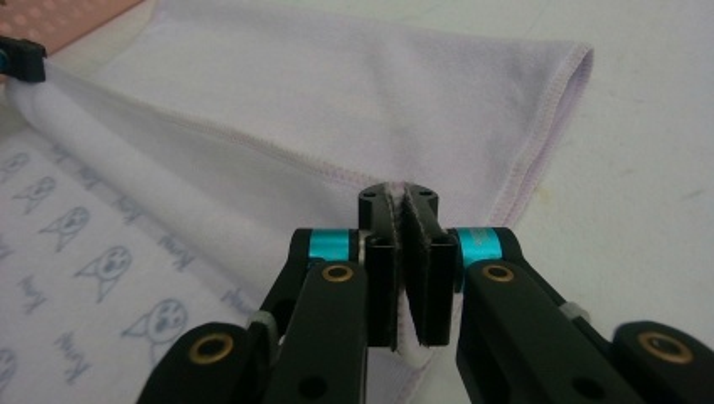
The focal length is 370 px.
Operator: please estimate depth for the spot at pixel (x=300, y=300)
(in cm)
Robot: I'd estimate 6.2 centimetres.
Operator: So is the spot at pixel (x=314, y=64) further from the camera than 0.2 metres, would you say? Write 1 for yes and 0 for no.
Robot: 1
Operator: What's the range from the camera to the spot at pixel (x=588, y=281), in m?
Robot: Estimated at 0.131 metres.
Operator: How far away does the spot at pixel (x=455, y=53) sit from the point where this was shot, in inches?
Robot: Approximately 8.2 inches.
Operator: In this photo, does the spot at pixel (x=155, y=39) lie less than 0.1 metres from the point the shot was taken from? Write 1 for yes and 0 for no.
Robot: 0
